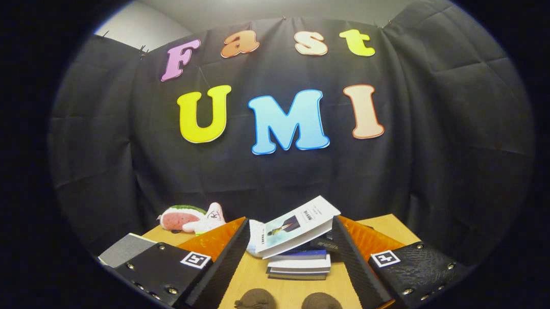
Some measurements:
* **nearest to cam (the spot at (307, 253)|the spot at (318, 61)):** The spot at (307, 253).
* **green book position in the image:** Not found.
* **small white plush position in the image:** (209, 221)
